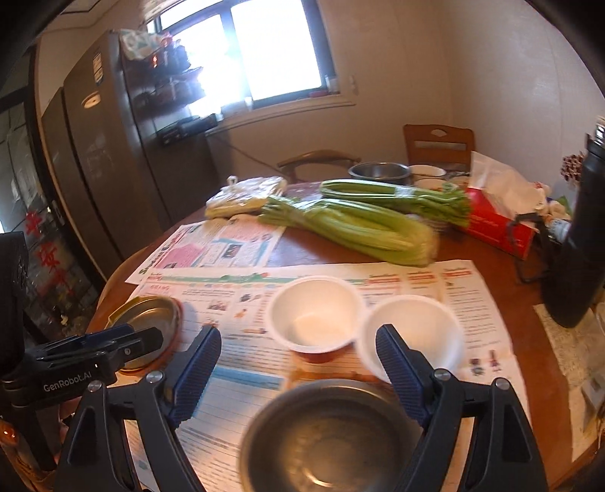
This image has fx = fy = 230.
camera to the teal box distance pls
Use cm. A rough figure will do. Teal box not visible.
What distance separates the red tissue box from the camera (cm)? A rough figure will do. 31 cm.
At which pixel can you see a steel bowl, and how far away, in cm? (x=325, y=436), 16 cm
